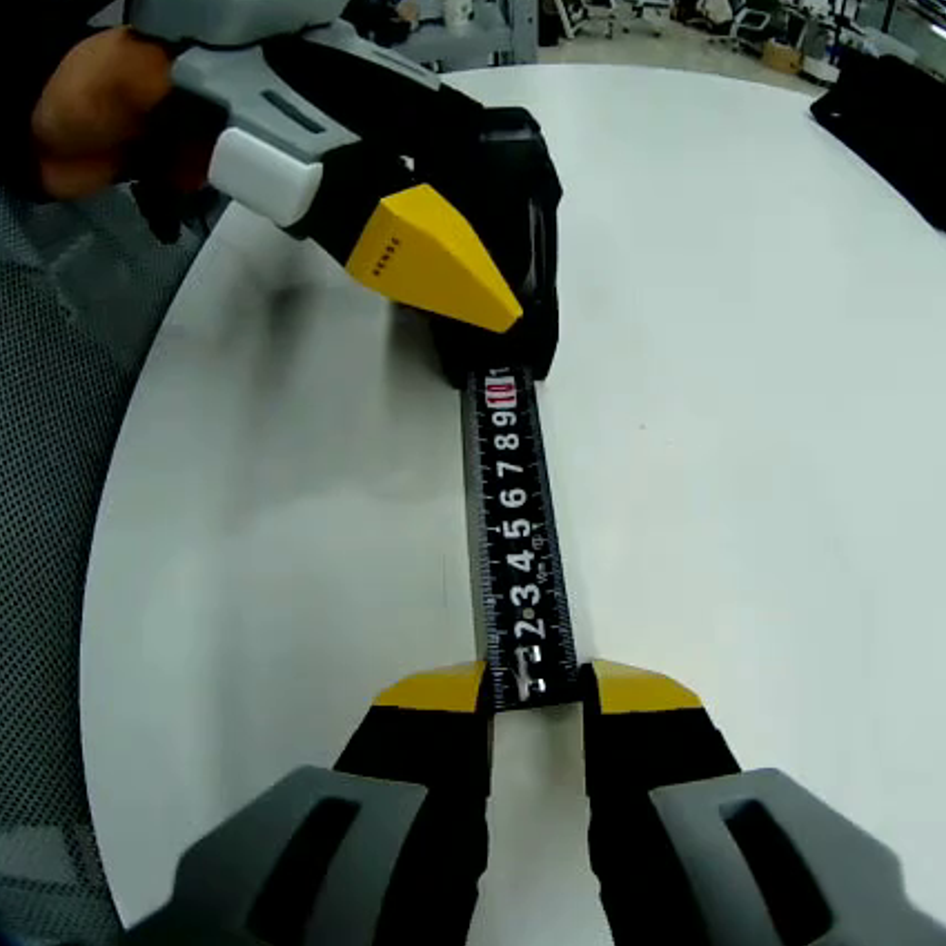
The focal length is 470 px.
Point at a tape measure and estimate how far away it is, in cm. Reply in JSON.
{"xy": [528, 635], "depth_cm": 11.9}
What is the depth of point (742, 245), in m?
0.220
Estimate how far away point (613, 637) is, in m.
0.130
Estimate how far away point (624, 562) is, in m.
0.141
